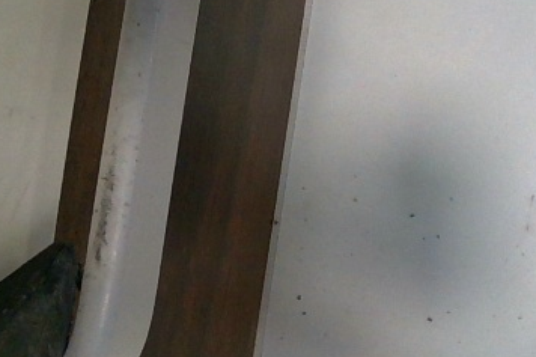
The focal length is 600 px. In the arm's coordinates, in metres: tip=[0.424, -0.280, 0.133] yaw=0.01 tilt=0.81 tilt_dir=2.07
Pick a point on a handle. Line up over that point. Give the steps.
Handle: at (146, 89)
Going straight down, the gripper lands at: (456, 265)
Offset right in the picture: about -0.024 m
Offset up in the picture: about 0.028 m
Picture right, in the arm's axes = (cos(yaw), sin(yaw)) = (cos(0.01), sin(0.01)) = (1.000, 0.010)
Picture up, in the arm's axes = (-sin(yaw), cos(yaw)) = (-0.010, 1.000)
Move = offset right * picture right + offset up * picture up = -0.024 * (1.000, 0.010) + 0.028 * (-0.010, 1.000) = (-0.024, 0.028) m
Goal = tip + move = (0.424, -0.280) + (-0.024, 0.028) = (0.400, -0.252) m
Distance to move = sqrt((-0.024)^2 + 0.028^2) = 0.037 m
Lined up before moving (within 0.02 m)? 0.037 >= 0.02, so no
